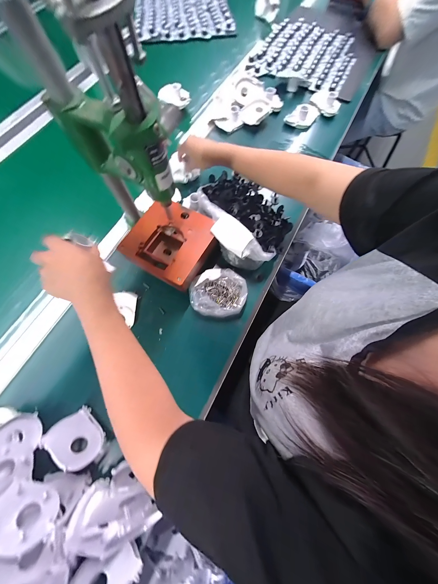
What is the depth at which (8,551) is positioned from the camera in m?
0.237

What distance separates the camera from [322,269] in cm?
70.1

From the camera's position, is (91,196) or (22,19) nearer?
(22,19)

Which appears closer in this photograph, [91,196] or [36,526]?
[36,526]

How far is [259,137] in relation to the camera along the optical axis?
57.0 cm

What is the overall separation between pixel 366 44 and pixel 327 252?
652 millimetres

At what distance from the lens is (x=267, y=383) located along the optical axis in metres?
0.267

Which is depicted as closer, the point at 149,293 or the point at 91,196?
the point at 149,293

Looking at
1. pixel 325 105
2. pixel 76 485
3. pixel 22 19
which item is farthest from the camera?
pixel 325 105

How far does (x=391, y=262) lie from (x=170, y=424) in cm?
32.3

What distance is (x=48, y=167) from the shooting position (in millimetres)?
551

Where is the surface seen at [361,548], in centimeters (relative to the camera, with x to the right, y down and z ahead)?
(8.4, 15.2, 11.9)

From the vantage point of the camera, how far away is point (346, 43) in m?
0.656

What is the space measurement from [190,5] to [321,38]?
0.506 meters

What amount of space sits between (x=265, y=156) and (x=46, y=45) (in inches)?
12.18

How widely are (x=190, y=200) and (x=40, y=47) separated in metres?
0.300

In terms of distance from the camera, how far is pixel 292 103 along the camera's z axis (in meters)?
0.604

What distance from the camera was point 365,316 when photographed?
0.236 m

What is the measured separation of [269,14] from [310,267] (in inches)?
36.90

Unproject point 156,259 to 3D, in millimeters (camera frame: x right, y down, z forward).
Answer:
(-122, -62, 390)

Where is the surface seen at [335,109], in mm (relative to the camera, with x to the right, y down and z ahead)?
(336, -528, 580)

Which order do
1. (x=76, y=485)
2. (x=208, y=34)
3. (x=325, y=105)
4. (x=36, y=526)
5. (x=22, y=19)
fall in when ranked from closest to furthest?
(x=22, y=19) < (x=36, y=526) < (x=76, y=485) < (x=325, y=105) < (x=208, y=34)

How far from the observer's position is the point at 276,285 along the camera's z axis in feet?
2.042
